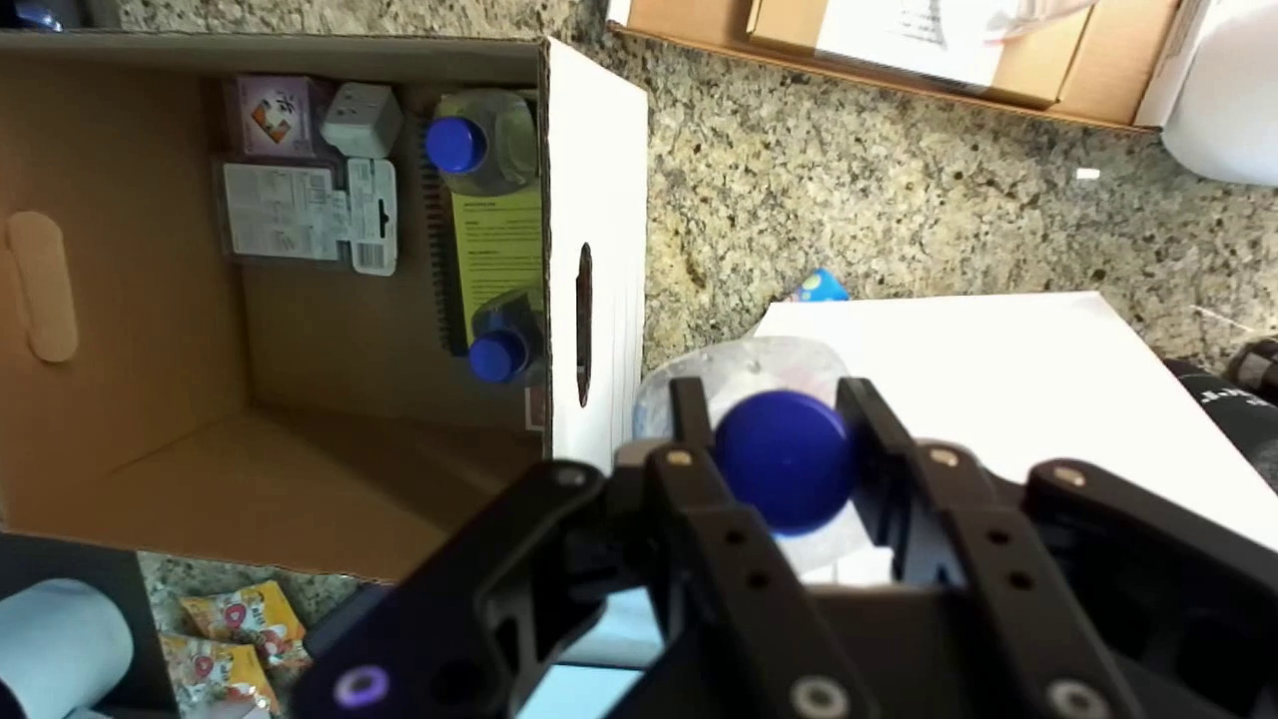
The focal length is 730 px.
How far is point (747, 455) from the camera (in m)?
0.15
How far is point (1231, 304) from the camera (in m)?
0.57
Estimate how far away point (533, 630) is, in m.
0.11
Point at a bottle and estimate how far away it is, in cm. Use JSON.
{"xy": [507, 323], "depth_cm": 45.5}
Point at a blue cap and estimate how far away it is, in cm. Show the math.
Pixel: (783, 445)
Opposite edges: (753, 396), (823, 524)
Span in the image = sqrt((823 - 753)^2 + (524 - 396)^2) = 146 px
Real span ≈ 3.0 cm
Distance from the camera = focal length * real span / span in the image = 730 * 3.0 / 146 = 15.0 cm
